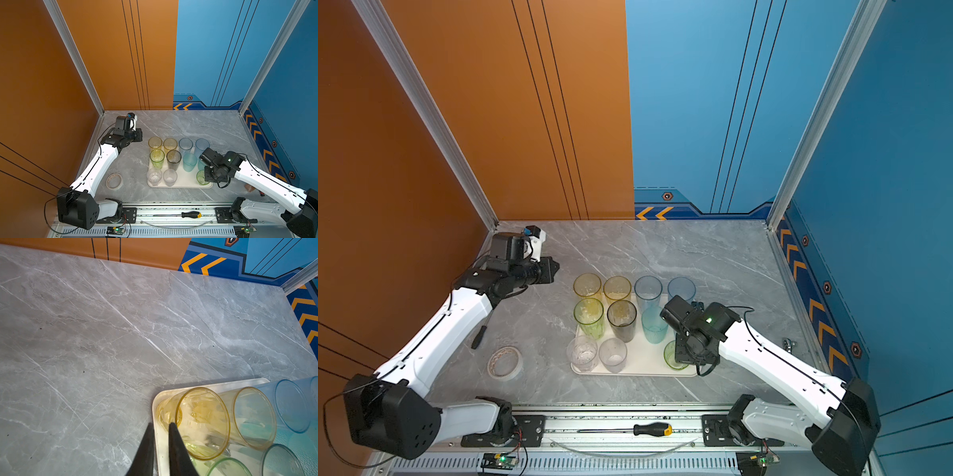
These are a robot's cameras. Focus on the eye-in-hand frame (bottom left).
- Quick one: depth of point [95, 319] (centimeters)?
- Approximately 32.8 centimeters.
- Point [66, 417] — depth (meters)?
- 0.257 meters or so.
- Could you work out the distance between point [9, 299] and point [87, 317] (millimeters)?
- That's roughly 153 millimeters.
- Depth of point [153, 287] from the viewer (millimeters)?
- About 407 millimeters.
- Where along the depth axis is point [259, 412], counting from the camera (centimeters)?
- 22.9 centimeters, roughly.
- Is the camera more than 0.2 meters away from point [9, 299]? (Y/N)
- Y.
